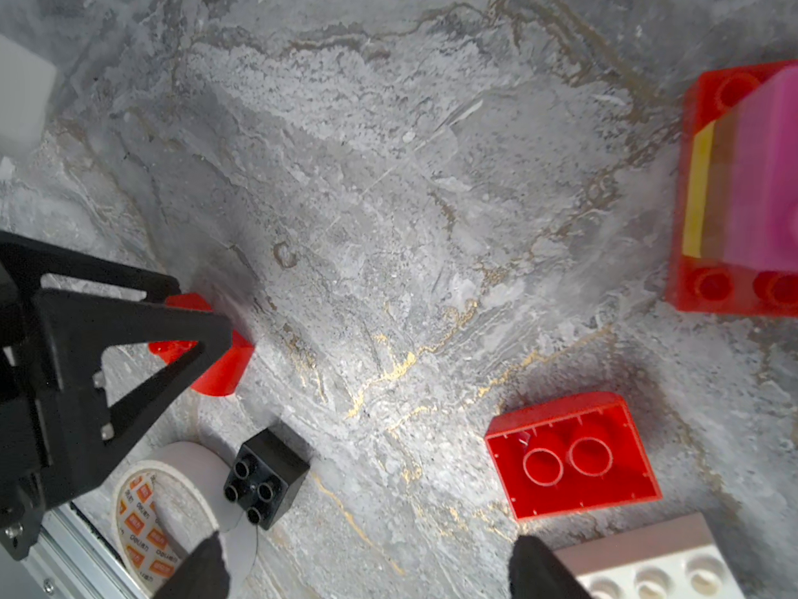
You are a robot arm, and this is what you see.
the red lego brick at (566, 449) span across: 4.7 cm.
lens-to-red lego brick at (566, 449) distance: 15.1 cm.
